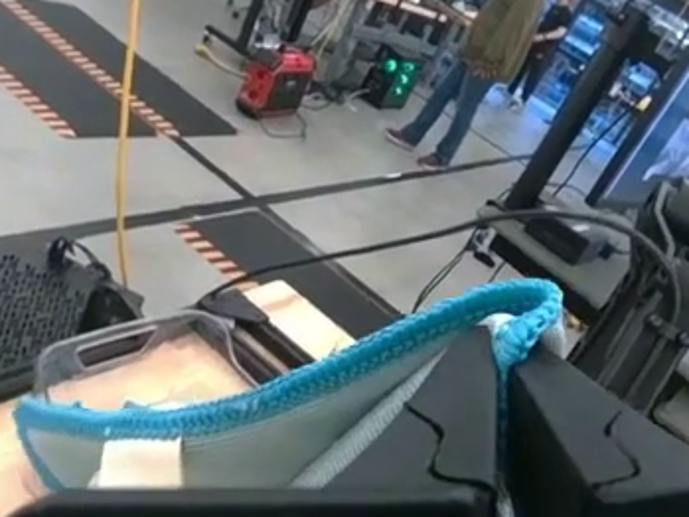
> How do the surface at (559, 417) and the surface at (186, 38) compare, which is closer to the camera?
The surface at (559, 417)
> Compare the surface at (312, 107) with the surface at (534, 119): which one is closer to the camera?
The surface at (312, 107)
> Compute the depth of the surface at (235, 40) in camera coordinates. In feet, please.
15 feet
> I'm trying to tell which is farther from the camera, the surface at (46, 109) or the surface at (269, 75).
The surface at (269, 75)
